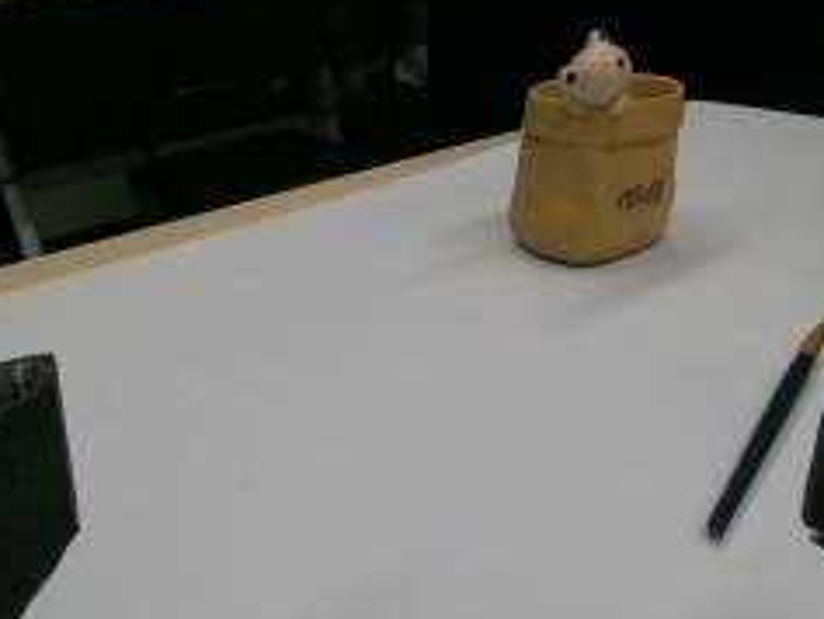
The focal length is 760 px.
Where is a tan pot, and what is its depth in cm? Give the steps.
Pixel: (599, 158)
Edges: (519, 157), (671, 176)
Span in the image = sqrt((671 - 519)**2 + (176 - 157)**2) = 153 px
Actual span ~ 7.5 cm
Depth = focal length * actual span / span in the image = 760 * 7.5 / 153 = 37.3 cm
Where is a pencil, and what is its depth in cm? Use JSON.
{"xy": [794, 384], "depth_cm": 26.9}
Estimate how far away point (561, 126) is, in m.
0.352
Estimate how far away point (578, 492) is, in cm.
23.8
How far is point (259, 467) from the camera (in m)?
0.259
